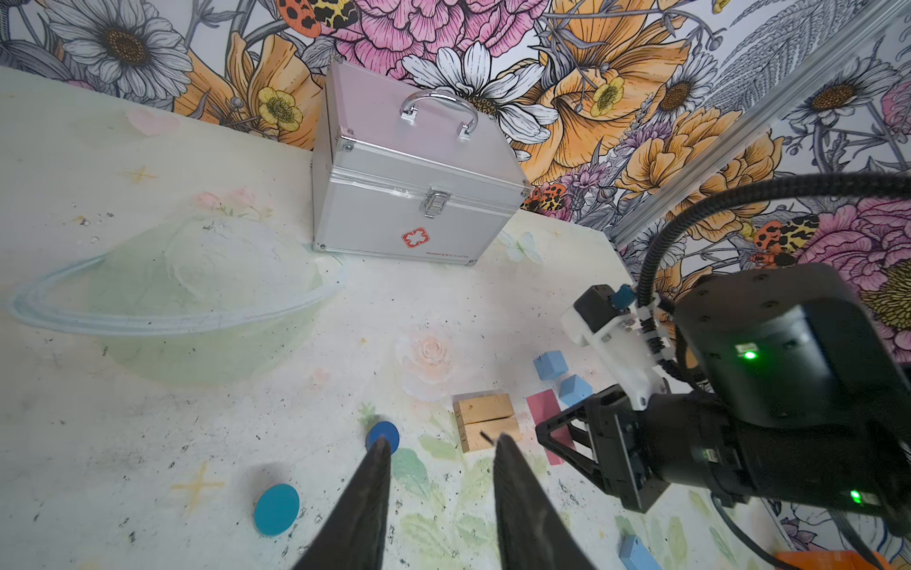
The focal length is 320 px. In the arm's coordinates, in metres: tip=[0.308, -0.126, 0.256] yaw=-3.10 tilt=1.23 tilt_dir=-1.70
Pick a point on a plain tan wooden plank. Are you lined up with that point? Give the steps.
Plain tan wooden plank: pixel (491, 406)
Where the gripper would land, going straight down: (311, 538)
Offset right in the picture: about 0.174 m
Offset up in the picture: about 0.119 m
Picture right, in the arm's axes = (cos(yaw), sin(yaw)) = (cos(-3.10), sin(-3.10)) = (-0.999, -0.042)
Picture up, in the arm's axes = (-sin(yaw), cos(yaw)) = (0.042, -0.999)
Move = offset right * picture right + offset up * picture up = 0.174 * (-0.999, -0.042) + 0.119 * (0.042, -0.999) = (-0.169, -0.126) m
New position = tip + move = (0.308, -0.126) + (-0.169, -0.126) = (0.139, -0.252) m
Length of the move = sqrt((-0.169)^2 + (-0.126)^2) = 0.211 m
Lined up (within 0.02 m)? 0.211 >= 0.02, so no
